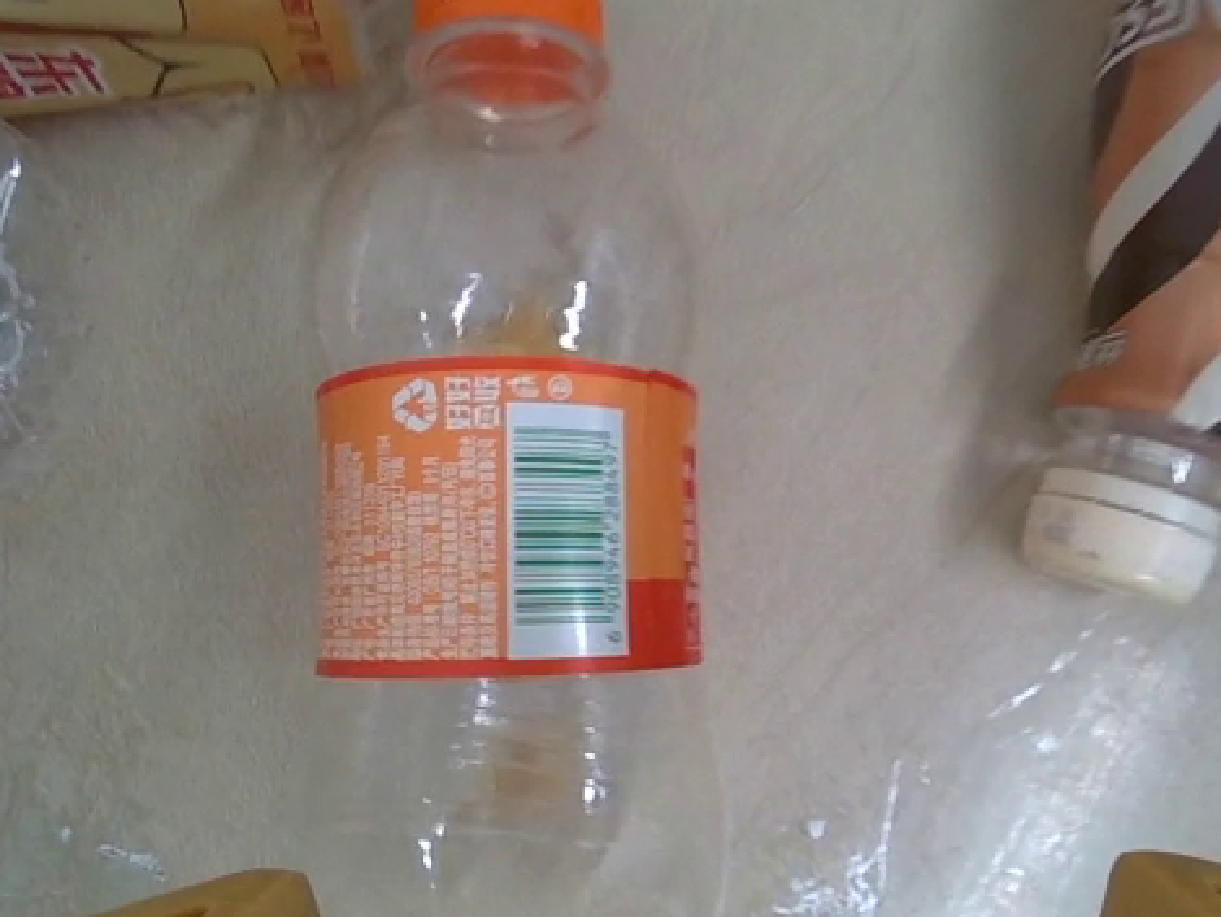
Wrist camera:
To give the white cap at (1100,528) more sideways clearance from the bottle at (523,788), which way should the white cap at (1100,528) be slid in the image, left or right? Right.
If the white cap at (1100,528) must end up exactly halfway across the photo, which way does it travel, right or left? Left.
